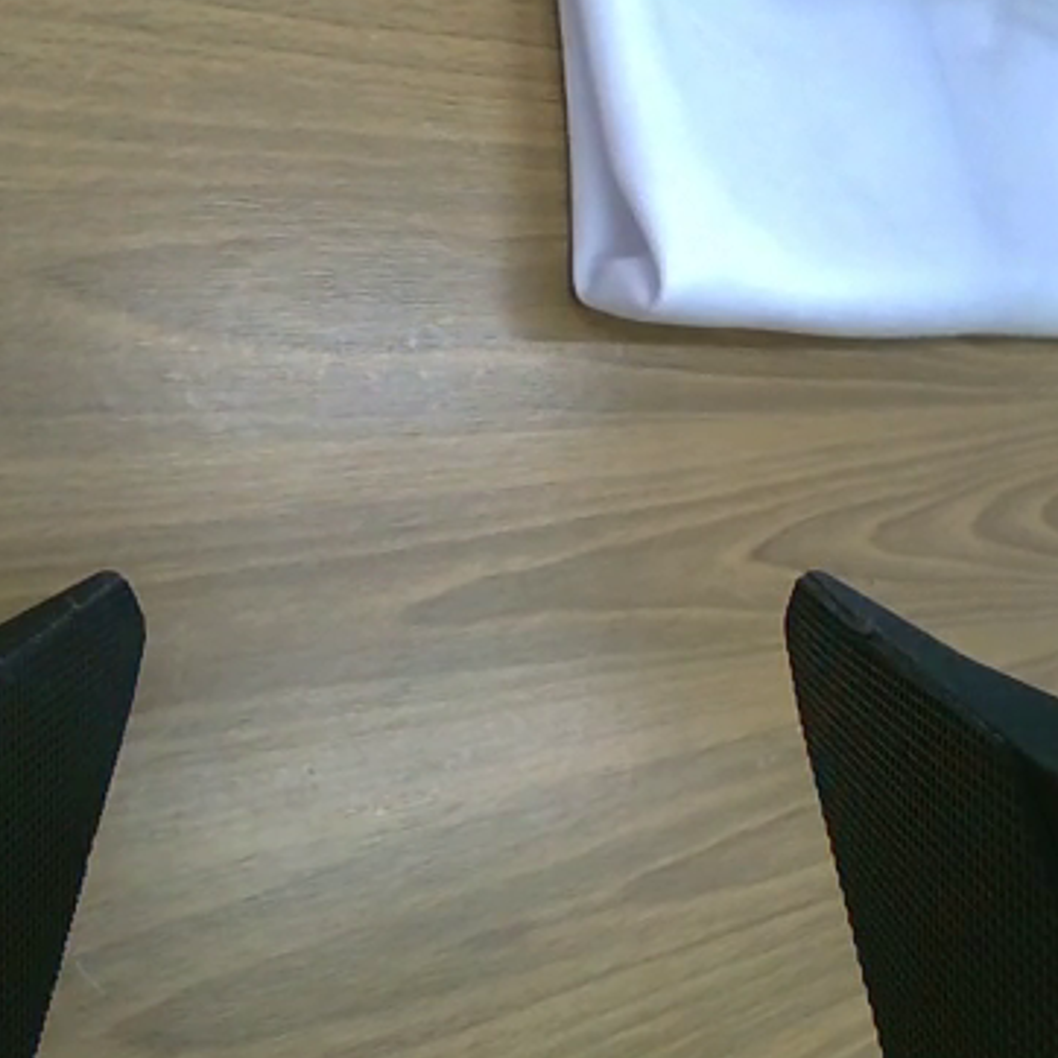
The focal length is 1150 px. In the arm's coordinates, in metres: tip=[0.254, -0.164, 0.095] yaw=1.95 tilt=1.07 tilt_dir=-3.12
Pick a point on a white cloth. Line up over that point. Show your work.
White cloth: pixel (857, 62)
Spot straight below the gripper: (241, 590)
Error right in the picture ≈ 0.146 m
Error up in the picture ≈ 0.128 m
Picture right, in the arm's axes = (cos(yaw), sin(yaw)) = (cos(1.95), sin(1.95)) = (-0.370, 0.929)
Picture up, in the arm's axes = (-sin(yaw), cos(yaw)) = (-0.929, -0.370)
Move = error right × picture right + error up × picture up = 0.146 × (-0.370, 0.929) + 0.128 × (-0.929, -0.370) = (-0.173, 0.088) m
New position = tip + move = (0.254, -0.164) + (-0.173, 0.088) = (0.081, -0.076) m
Length of the move = √((-0.173)² + 0.088²) = 0.194 m
Already lined up (within 0.02 m)? 0.194 ≥ 0.02, so no
